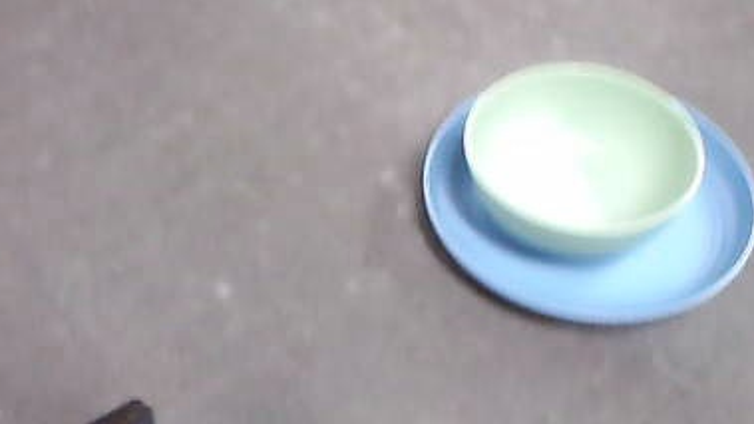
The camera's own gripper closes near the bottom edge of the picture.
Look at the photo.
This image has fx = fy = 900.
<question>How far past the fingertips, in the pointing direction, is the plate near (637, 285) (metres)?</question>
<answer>~0.357 meters</answer>
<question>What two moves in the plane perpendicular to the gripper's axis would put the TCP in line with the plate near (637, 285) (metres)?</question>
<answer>0.081 meters to the right and 0.151 meters down</answer>
